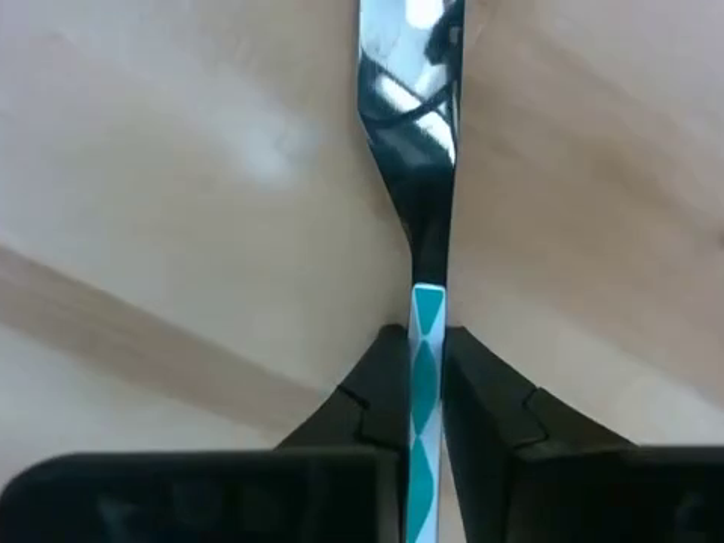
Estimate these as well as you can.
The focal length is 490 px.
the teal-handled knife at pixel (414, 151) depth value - 90 millimeters.
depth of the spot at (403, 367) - 84 millimeters.
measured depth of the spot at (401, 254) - 103 millimeters.
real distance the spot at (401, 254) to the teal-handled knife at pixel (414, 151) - 23 millimeters.
